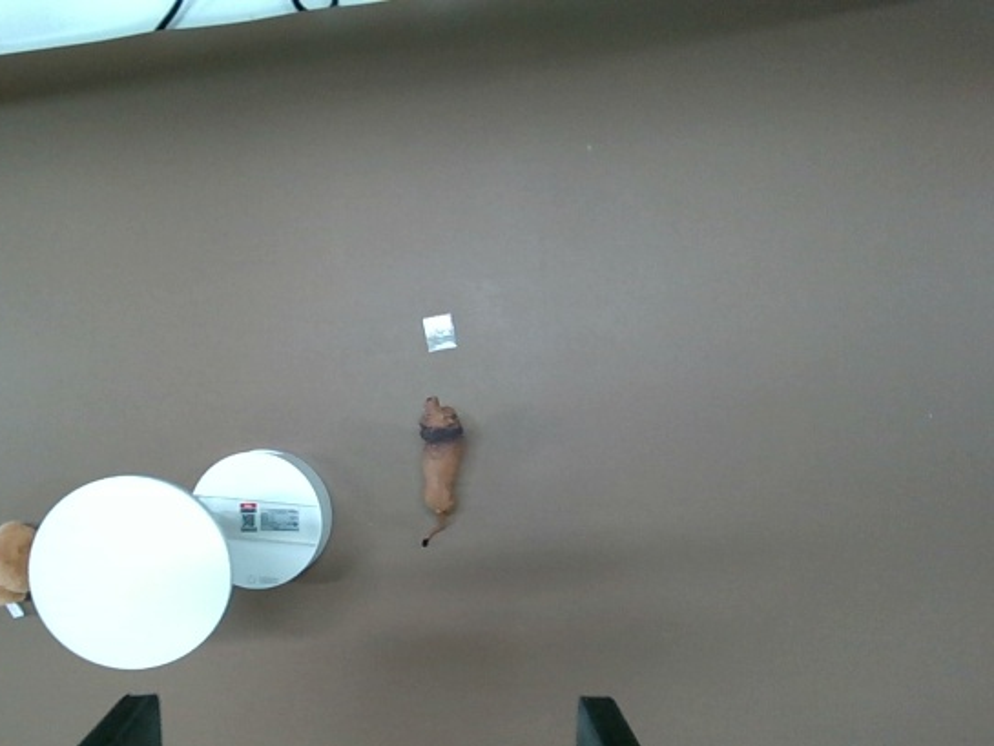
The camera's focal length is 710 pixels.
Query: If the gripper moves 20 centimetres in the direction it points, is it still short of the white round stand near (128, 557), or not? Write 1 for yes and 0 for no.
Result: 1
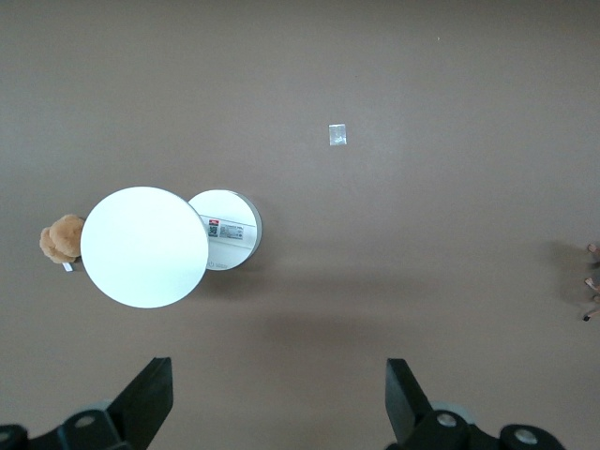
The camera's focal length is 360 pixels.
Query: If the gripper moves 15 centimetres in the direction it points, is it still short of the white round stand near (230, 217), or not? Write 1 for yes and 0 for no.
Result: 1
